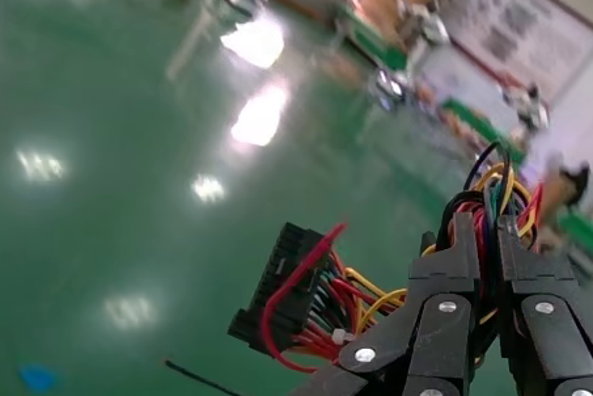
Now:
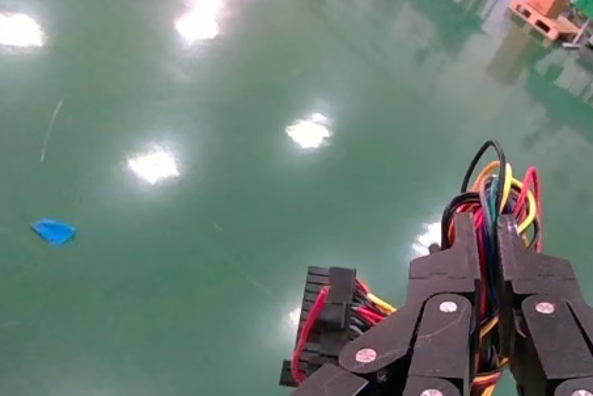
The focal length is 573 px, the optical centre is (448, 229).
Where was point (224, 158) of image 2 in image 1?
[211, 322]
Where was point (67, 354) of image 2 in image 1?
out of view
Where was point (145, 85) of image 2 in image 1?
[157, 247]
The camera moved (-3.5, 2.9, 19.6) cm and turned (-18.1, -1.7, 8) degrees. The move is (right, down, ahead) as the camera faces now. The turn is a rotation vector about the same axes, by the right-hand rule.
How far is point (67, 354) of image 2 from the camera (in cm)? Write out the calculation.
In image 1: out of view, so can't triangulate
Depth by eye ≈ 125.3 cm
